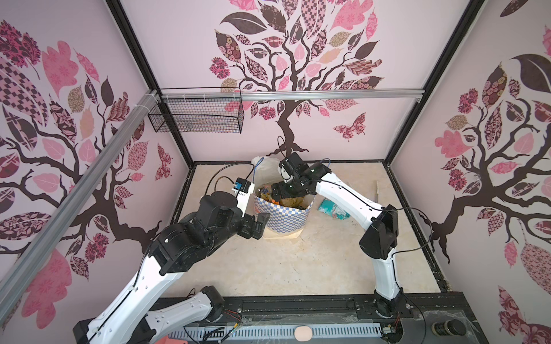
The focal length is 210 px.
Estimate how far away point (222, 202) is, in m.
0.417
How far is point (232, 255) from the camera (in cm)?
89.8
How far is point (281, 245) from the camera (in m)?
0.919
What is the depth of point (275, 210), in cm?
75.8
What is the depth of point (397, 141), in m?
1.140
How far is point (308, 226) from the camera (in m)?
0.976
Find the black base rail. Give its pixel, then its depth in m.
(410, 322), 0.740 m
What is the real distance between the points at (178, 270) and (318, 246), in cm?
64.7
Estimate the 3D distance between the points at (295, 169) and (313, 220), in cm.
41.6
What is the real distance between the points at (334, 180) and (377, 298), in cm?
43.0
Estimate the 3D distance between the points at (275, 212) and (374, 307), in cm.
49.7
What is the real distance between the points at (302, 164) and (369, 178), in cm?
65.2
